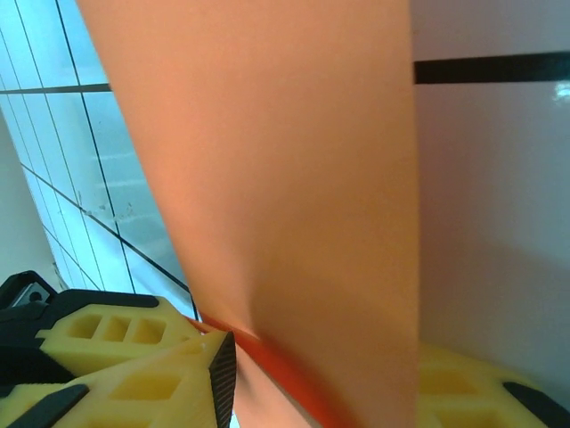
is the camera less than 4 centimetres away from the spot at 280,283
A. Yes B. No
B
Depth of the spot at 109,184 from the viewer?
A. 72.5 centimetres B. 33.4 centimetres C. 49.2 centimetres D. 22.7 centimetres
D
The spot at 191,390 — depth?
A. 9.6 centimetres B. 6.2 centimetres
B
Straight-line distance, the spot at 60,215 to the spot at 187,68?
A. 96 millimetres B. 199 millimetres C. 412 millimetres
C
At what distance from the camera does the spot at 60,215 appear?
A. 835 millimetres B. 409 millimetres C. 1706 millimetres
B
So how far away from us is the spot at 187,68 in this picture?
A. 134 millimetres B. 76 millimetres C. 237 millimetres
B
